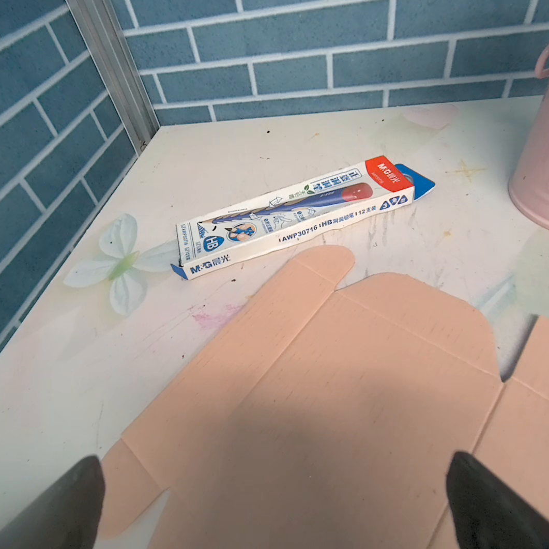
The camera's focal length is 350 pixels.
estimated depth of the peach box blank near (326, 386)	19.5 centimeters
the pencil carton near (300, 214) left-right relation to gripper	right
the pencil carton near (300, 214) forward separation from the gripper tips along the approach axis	19.7 centimeters
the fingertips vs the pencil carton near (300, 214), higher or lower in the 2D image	lower
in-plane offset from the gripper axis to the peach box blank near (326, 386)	3.2 centimeters right / 5.5 centimeters down
